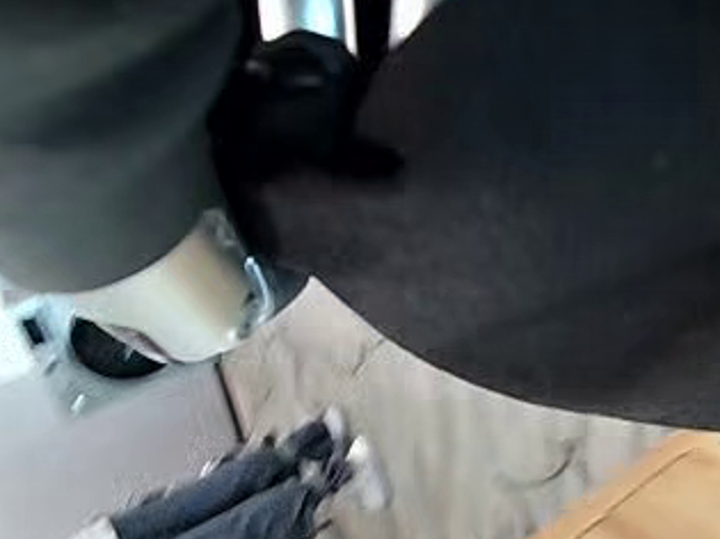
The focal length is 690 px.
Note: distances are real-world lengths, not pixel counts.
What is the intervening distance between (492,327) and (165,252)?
44 millimetres

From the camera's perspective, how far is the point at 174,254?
8.4 centimetres

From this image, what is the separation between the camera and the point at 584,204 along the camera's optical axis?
3.24 inches

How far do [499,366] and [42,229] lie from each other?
62 mm

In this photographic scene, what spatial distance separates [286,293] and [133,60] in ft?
0.20

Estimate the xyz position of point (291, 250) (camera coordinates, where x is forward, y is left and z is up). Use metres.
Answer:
(0.085, 0.008, 0.002)

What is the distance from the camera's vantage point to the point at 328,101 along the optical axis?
0.08m

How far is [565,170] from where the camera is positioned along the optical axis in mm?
82

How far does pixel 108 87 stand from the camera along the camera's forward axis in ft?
0.19

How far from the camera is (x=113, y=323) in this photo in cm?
9.3

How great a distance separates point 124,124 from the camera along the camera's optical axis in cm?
6.3

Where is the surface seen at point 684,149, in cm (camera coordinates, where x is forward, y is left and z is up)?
(7.9, -3.8, 1.4)

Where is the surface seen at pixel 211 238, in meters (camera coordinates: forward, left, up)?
(0.087, 0.019, 0.004)

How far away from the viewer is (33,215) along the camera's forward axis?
0.222 ft

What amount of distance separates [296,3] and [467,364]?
5.6cm

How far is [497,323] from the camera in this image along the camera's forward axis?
9.3cm
